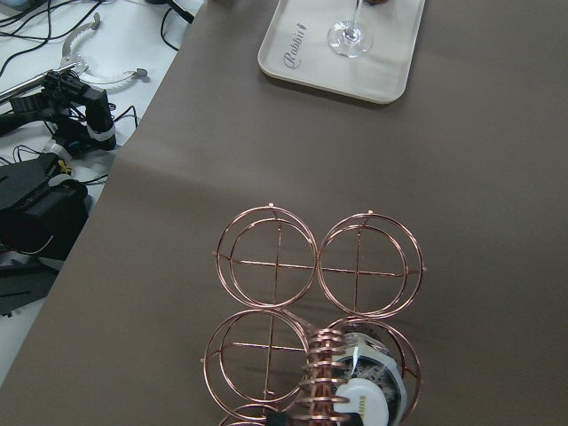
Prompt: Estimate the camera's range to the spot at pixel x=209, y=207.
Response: 534 millimeters

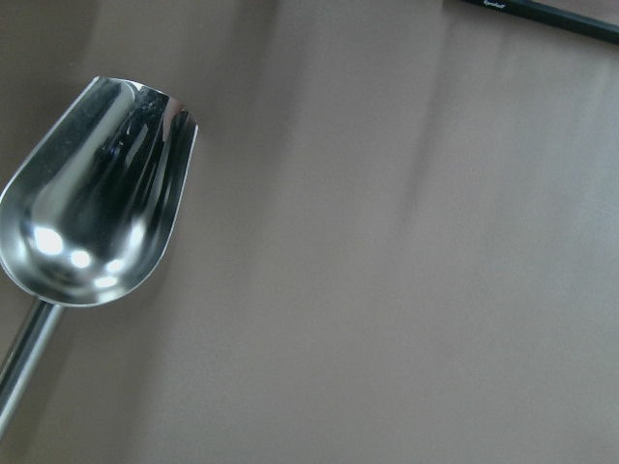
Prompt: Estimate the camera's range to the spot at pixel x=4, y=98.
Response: 290 millimeters

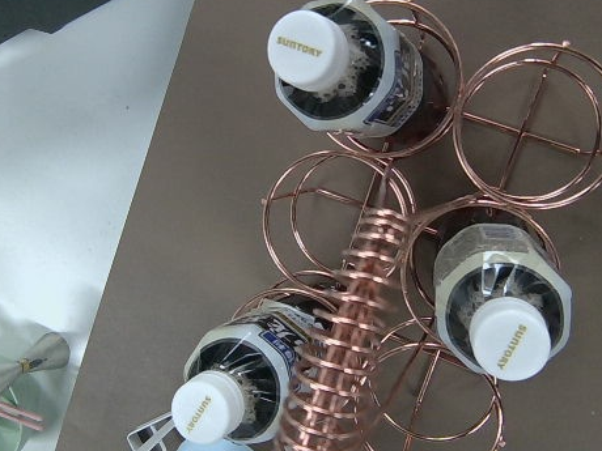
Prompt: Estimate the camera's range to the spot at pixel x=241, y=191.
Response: 491 millimeters

